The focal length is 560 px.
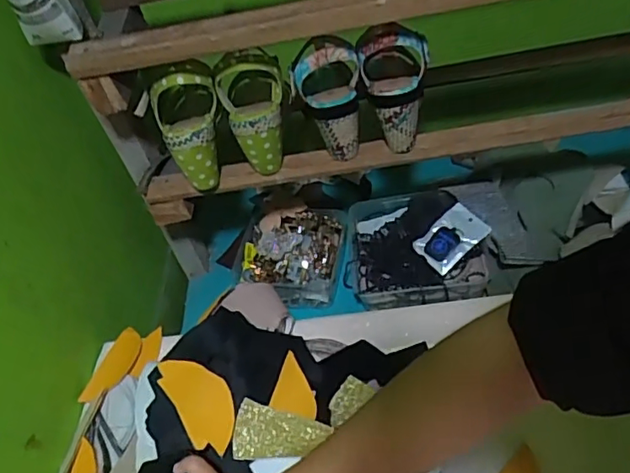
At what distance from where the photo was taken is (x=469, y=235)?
2.636ft

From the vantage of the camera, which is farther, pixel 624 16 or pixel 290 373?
pixel 624 16

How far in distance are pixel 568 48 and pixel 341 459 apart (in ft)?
2.358

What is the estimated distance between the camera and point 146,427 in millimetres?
544

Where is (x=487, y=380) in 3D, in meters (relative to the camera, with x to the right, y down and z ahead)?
(0.113, 0.094, 0.364)

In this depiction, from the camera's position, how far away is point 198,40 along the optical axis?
0.568m

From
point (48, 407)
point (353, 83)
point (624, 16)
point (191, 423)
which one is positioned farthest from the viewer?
point (624, 16)

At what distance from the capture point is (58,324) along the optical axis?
65.5 cm

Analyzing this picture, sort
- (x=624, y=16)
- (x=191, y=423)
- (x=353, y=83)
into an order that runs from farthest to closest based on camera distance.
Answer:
1. (x=624, y=16)
2. (x=353, y=83)
3. (x=191, y=423)

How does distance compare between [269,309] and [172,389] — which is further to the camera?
[269,309]

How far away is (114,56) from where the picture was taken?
0.587 m

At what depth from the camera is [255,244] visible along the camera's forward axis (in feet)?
2.951

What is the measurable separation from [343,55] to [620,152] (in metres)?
0.517

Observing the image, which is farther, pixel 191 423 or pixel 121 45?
pixel 121 45

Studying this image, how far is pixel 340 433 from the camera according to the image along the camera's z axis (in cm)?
38.5

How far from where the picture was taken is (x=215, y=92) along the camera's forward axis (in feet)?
2.213

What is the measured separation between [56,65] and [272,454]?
0.506 meters

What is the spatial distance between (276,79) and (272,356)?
1.076ft

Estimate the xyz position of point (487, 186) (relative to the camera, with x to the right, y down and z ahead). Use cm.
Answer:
(27.4, -7.9, 89.1)

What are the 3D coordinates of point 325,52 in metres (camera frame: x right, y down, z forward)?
(0.011, -0.201, 0.614)

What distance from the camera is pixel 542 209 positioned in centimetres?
87.7

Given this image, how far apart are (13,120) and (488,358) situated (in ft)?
1.841

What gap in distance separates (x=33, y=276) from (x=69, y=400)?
0.488 feet
